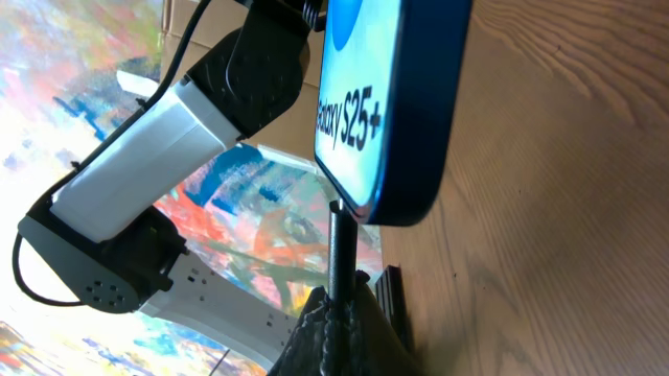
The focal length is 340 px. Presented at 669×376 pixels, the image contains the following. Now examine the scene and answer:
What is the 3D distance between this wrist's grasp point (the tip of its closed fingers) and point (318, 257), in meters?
1.085

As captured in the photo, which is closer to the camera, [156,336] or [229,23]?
[229,23]

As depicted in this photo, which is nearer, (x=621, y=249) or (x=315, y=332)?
(x=315, y=332)

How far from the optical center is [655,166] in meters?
0.246

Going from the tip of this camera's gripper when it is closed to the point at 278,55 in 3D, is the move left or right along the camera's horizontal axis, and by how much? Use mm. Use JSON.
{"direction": "left", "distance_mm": 33}

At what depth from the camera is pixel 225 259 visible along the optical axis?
3.983 feet

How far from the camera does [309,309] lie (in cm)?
7.8

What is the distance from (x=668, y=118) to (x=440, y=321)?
0.317 metres

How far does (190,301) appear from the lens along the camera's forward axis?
13.86 inches

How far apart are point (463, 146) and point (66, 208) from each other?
1.646 feet

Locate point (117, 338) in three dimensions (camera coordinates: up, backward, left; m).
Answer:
(-0.726, -1.595, 1.016)

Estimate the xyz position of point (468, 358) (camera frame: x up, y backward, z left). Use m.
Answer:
(-0.189, -0.369, -0.151)

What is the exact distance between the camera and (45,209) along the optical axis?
27.5cm

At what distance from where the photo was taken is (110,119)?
89.1 cm

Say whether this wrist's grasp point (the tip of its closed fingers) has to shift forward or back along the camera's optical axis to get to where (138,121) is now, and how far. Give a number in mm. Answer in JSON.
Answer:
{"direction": "forward", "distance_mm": 152}

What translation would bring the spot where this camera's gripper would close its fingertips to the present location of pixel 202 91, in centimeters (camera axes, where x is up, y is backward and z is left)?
(9.7, -12.6, 8.4)

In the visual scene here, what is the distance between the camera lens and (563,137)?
0.338m

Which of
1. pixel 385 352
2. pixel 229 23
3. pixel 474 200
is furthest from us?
pixel 229 23

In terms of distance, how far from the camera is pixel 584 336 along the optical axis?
0.257 m

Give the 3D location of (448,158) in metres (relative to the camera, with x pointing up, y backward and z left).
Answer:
(0.047, -0.572, -0.198)

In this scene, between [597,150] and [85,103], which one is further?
[85,103]

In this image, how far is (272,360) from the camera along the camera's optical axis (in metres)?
0.383

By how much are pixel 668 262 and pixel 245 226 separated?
1023mm

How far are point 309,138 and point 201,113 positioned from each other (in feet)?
2.178

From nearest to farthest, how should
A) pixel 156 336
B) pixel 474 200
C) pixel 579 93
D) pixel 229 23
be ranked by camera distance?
pixel 579 93 < pixel 474 200 < pixel 229 23 < pixel 156 336

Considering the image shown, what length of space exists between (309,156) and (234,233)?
0.420 meters

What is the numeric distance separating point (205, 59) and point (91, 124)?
0.892 m
